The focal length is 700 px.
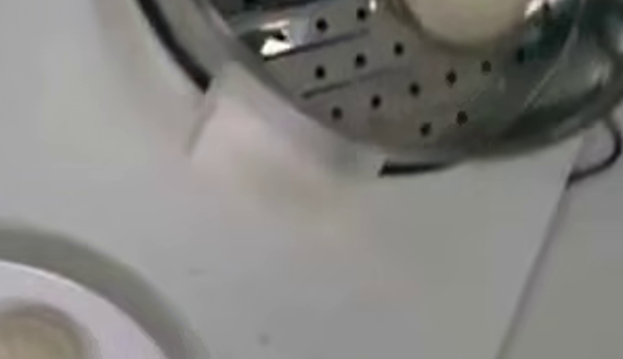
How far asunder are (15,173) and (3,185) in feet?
0.037

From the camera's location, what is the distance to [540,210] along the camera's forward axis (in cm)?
58.7

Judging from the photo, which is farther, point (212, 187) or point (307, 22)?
point (212, 187)

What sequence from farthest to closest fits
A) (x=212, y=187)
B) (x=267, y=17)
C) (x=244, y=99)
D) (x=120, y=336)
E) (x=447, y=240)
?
(x=447, y=240)
(x=212, y=187)
(x=120, y=336)
(x=267, y=17)
(x=244, y=99)

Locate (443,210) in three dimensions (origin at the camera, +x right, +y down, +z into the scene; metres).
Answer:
(0.100, 0.026, 0.552)

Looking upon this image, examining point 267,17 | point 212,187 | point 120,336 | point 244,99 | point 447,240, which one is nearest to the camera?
point 244,99

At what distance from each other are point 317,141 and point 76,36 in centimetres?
23.0

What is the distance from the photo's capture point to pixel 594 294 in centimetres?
59.9

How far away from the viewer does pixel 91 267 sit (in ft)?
1.458

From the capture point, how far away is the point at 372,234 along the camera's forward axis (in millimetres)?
527

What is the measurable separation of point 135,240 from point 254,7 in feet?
0.605

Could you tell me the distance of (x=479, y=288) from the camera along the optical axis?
558 mm

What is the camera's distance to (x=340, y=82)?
0.373 metres

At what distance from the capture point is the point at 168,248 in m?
0.466

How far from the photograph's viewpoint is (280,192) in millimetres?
501

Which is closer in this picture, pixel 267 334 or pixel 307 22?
pixel 307 22

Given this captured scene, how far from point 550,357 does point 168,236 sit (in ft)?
1.079

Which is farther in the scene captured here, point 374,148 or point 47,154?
point 47,154

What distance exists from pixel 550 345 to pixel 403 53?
0.312 m

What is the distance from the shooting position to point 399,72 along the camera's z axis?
0.387m

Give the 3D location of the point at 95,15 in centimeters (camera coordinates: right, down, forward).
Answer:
(-14.5, -10.9, 46.3)

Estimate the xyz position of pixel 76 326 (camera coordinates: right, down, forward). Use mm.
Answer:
(-152, 94, 427)

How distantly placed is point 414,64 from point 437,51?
16 mm
